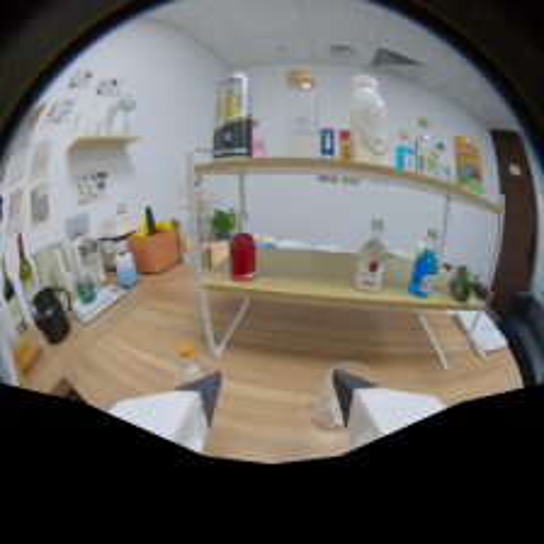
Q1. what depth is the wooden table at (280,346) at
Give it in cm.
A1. 40.7 cm

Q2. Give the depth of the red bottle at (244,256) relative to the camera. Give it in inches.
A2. 11.6 in

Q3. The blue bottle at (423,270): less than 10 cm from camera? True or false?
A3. False

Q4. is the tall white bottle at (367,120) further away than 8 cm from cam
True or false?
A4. True

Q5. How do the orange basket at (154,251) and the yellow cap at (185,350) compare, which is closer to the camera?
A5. The yellow cap

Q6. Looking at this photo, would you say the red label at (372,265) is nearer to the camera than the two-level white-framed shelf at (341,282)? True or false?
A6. True

